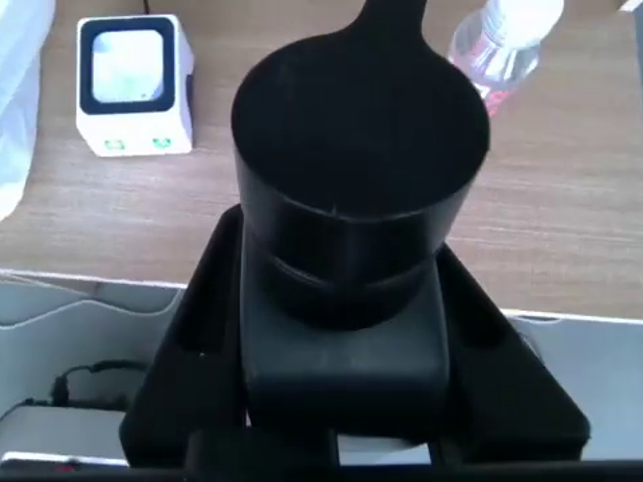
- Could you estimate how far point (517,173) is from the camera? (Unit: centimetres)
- About 46.8 cm.
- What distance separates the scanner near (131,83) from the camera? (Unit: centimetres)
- Approximately 38.9 cm.
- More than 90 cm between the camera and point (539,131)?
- no
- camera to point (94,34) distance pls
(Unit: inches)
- Point (94,34) sits about 15.4 in away.
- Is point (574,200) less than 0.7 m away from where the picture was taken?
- yes
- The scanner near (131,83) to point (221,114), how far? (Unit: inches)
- ~3.6 in
